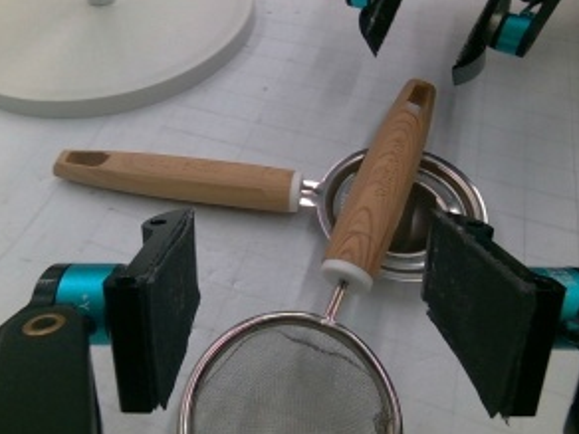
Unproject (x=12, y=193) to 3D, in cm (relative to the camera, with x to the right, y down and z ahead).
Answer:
(-13.9, -1.2, 20.9)

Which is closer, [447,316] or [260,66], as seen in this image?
[447,316]

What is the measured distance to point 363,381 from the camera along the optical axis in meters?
0.163

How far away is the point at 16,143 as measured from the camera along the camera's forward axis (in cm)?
22.7

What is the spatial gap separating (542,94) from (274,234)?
0.186 metres

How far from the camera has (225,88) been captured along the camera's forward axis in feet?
0.839

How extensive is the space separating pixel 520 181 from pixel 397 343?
4.39 inches

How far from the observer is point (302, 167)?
0.223m

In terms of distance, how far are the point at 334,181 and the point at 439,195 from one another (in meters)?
0.048

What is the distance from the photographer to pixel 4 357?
57 mm

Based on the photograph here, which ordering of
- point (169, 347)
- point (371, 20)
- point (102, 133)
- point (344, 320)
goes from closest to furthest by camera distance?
point (169, 347) → point (344, 320) → point (371, 20) → point (102, 133)

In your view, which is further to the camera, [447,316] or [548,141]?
[548,141]

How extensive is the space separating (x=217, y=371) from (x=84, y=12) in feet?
0.821

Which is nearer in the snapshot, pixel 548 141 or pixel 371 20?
pixel 371 20

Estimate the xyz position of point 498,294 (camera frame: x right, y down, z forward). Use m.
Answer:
(0.038, 0.014, 0.079)

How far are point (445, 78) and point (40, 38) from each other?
0.826ft

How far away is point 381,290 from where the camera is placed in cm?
18.6

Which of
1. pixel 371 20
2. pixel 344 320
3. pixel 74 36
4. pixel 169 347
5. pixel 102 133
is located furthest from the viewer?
pixel 74 36

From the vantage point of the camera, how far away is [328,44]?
0.282 m

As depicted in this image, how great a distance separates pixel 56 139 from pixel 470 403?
235mm

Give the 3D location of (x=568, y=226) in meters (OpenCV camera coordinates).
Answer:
(0.131, 0.005, 0.207)

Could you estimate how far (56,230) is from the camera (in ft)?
0.647

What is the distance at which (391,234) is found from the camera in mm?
174
